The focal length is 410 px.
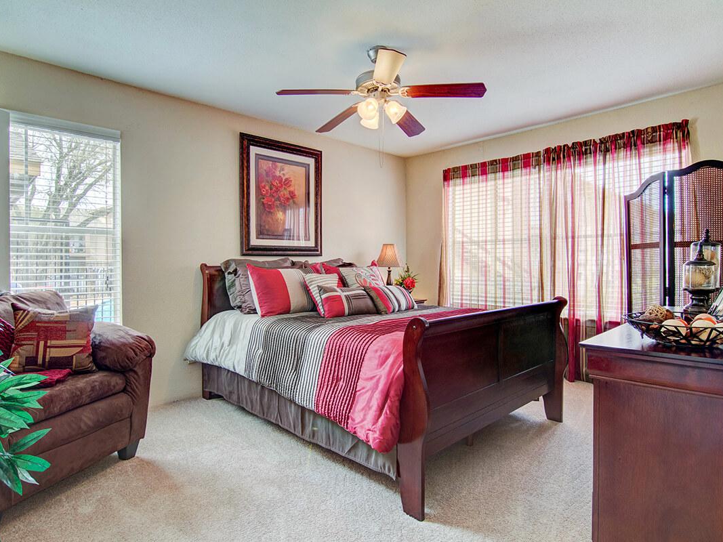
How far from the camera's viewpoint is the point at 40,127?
2.69 metres

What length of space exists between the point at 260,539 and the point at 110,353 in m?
1.25

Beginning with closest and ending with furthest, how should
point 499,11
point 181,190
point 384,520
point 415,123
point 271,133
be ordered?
point 384,520, point 499,11, point 415,123, point 181,190, point 271,133

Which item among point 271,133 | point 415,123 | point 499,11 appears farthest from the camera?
point 271,133

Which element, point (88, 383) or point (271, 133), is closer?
point (88, 383)

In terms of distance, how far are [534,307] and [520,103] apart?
1.87 metres

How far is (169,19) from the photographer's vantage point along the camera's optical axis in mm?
2240

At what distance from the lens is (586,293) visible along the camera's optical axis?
12.9ft

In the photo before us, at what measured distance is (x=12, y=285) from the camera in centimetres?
258

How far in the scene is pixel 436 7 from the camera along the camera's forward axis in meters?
2.20

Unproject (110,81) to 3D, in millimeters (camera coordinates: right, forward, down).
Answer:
(-1863, 2997, -1406)

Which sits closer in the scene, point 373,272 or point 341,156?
point 373,272

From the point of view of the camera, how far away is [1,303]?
2213mm

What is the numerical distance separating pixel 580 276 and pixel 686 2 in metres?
2.33

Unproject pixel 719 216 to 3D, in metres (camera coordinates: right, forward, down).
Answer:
(2.53, 3.01, -0.39)

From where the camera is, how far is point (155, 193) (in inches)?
127

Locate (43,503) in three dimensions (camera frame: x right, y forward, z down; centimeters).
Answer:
(-150, 189, 109)

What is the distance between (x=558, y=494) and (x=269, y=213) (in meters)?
3.12

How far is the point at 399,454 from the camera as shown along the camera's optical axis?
192cm

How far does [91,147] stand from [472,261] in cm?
380

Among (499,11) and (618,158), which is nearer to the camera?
(499,11)

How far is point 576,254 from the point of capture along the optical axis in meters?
3.99

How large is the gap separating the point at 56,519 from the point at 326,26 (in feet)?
9.19
